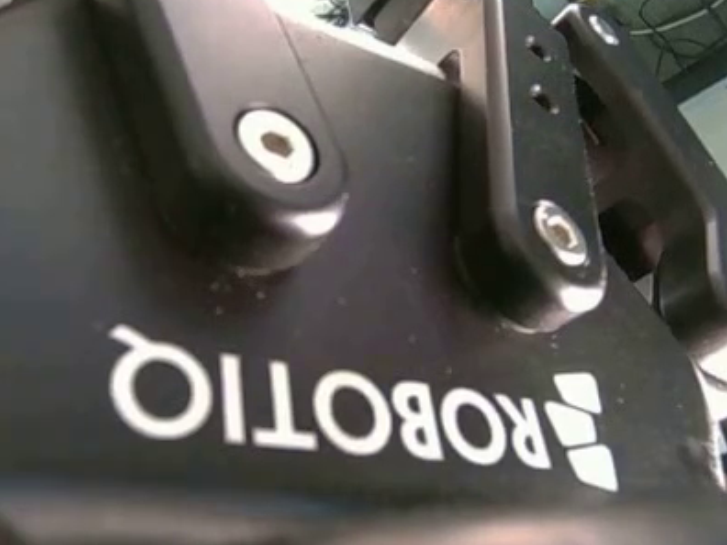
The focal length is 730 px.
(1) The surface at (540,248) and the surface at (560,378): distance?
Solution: 1.7 cm
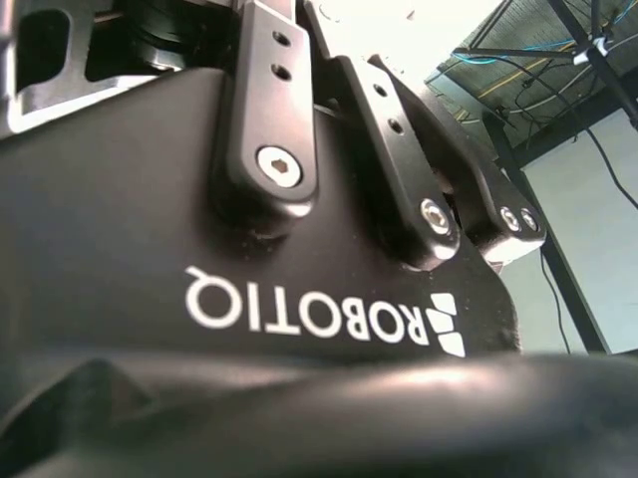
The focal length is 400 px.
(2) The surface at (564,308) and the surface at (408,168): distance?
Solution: 134.2 cm
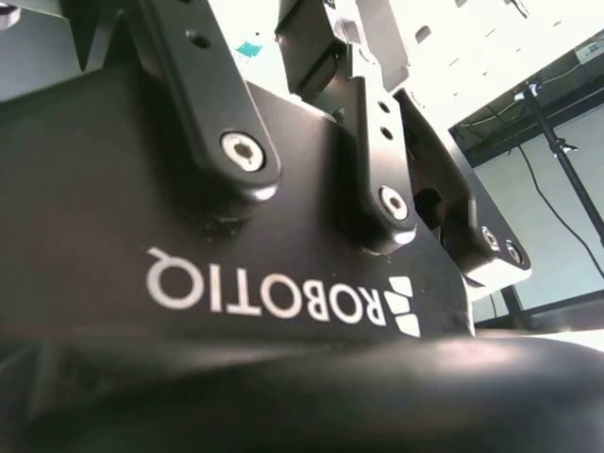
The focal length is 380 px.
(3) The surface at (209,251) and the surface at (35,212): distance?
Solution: 2.6 cm
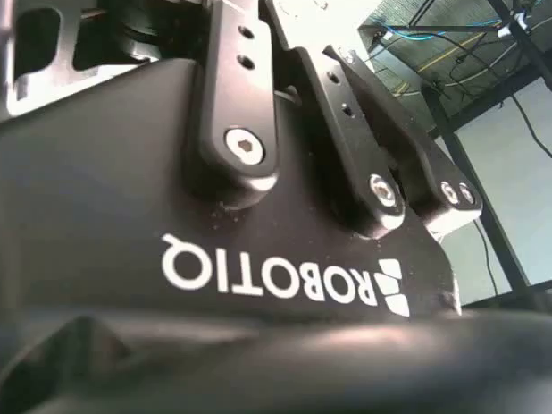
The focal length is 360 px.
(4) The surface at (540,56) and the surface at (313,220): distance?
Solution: 99.5 cm
